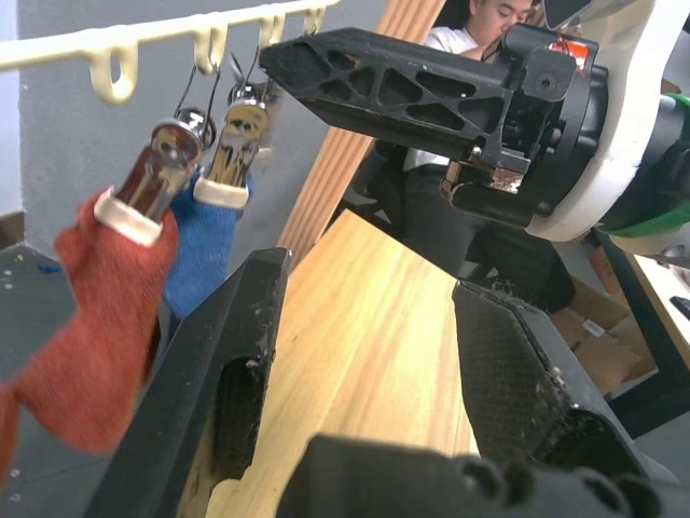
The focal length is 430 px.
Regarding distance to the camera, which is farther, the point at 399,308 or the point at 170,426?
the point at 399,308

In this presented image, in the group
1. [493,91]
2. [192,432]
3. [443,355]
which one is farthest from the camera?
[443,355]

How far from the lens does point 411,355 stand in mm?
484

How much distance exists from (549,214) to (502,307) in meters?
0.069

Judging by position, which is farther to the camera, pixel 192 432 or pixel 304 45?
pixel 304 45

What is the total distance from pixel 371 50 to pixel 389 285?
1.568ft

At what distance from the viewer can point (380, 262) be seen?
61.5 centimetres

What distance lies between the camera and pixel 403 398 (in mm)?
429

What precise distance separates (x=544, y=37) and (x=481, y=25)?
1.054 metres

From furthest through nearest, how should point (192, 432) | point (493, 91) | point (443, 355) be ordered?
point (443, 355)
point (493, 91)
point (192, 432)

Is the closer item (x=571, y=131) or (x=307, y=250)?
(x=571, y=131)

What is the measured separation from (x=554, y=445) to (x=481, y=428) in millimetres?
22

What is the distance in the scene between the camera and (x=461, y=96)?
114 millimetres

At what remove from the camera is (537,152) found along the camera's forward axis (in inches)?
4.82

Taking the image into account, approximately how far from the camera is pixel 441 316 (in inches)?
21.74

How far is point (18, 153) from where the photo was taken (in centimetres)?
88.0

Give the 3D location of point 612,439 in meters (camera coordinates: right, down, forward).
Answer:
(0.038, 0.025, 0.059)

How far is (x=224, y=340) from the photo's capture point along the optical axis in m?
0.065

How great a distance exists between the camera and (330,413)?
1.270ft

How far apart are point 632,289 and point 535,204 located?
848mm

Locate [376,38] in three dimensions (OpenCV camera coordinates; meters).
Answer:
(0.010, -0.061, 0.117)

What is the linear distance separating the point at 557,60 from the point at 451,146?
0.113ft

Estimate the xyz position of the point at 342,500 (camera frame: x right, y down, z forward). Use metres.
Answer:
(0.000, 0.025, 0.044)
